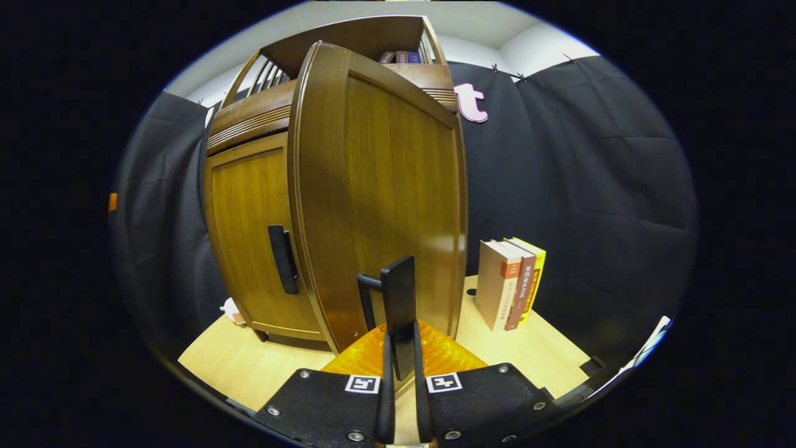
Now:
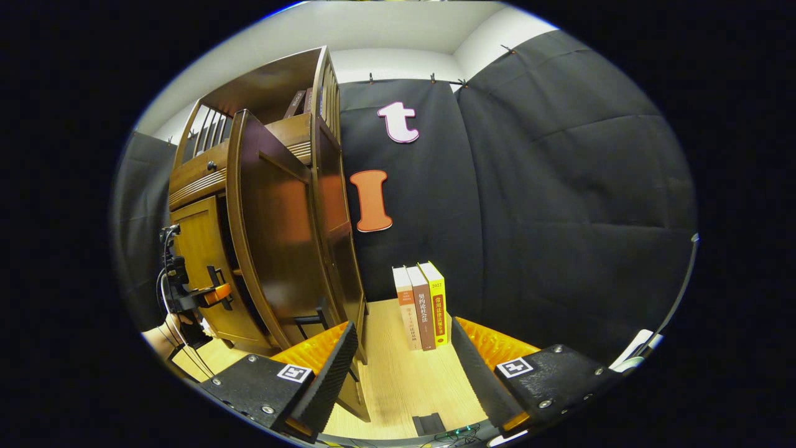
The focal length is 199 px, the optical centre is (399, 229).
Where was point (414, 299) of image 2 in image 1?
[520, 272]
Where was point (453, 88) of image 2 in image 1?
[513, 80]
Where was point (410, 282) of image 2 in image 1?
[517, 254]
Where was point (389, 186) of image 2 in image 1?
hidden
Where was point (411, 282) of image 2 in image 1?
[518, 254]
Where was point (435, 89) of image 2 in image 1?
[498, 78]
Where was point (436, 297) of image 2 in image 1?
[535, 271]
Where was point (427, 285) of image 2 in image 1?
[534, 258]
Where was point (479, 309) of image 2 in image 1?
hidden
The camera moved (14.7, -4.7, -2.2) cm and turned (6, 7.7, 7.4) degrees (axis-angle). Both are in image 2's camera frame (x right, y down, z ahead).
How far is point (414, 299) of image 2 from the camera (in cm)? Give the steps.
Same point in image 1: (520, 272)
Lens distortion: too large to triangulate
Depth by eye ≈ 30.6 cm
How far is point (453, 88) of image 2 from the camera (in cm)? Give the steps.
Same point in image 1: (513, 80)
Lens distortion: too large to triangulate
Depth by eye ≈ 105.2 cm
